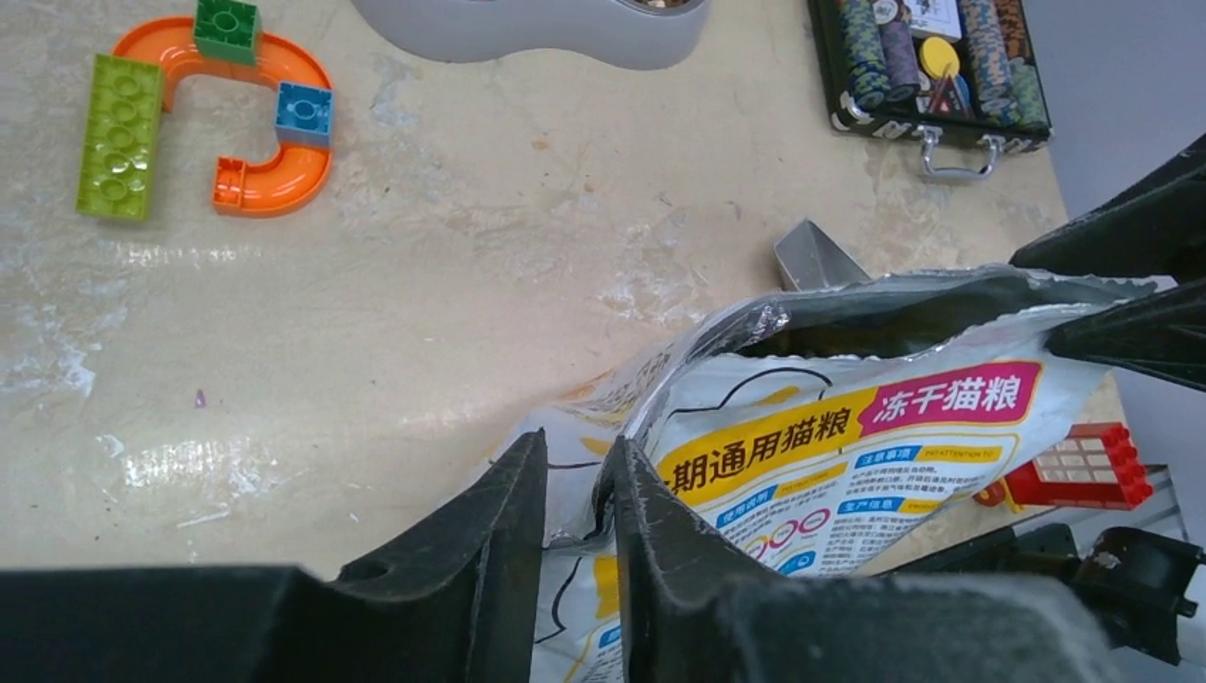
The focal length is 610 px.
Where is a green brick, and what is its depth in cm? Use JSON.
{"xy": [127, 81], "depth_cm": 35.9}
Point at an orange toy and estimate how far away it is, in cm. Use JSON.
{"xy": [262, 191], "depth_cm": 38.6}
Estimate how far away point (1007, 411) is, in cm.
27.3
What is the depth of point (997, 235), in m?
0.671
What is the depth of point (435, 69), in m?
0.459
